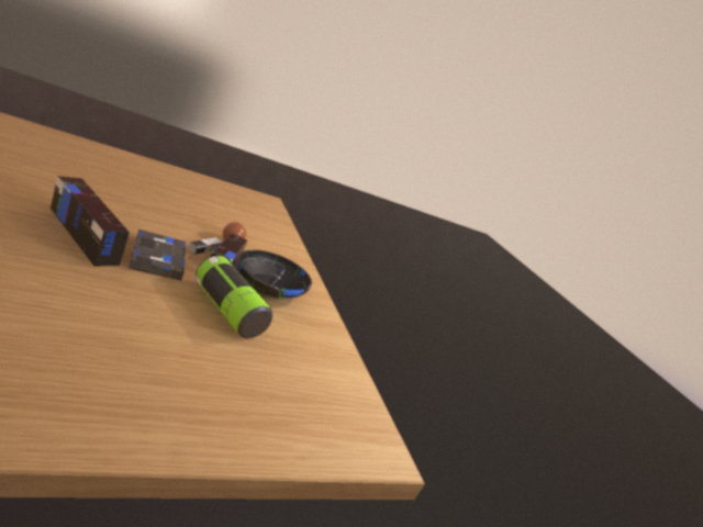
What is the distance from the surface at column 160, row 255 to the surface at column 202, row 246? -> 9.4 cm
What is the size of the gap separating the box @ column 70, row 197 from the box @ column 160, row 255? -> 1.1 cm
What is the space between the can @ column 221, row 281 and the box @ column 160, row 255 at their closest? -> 1.7 cm
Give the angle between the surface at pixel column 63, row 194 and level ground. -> 90°
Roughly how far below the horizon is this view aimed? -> 20°
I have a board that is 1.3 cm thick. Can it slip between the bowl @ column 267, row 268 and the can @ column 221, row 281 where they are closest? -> yes
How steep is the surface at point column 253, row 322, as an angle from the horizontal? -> 89°
